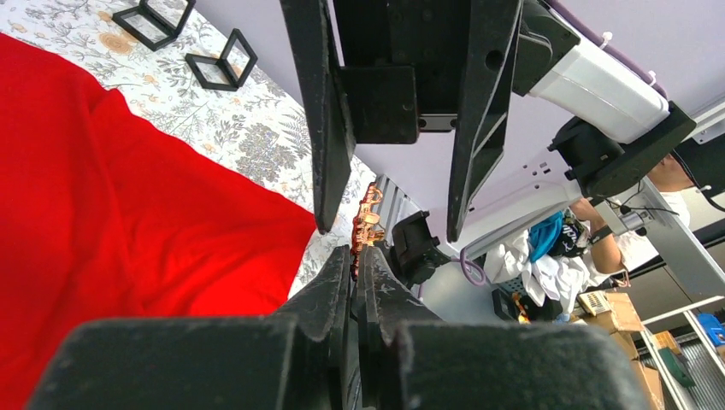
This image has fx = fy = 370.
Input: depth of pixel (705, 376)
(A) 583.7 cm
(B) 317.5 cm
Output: (B)
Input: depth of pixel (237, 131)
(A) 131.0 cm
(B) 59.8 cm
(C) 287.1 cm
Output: (B)
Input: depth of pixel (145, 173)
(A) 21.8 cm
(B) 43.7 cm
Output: (B)
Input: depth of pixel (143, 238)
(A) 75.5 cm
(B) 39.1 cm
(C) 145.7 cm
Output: (B)
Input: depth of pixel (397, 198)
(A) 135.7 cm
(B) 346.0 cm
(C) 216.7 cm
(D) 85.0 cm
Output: (D)
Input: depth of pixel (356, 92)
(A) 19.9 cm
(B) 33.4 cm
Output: (A)
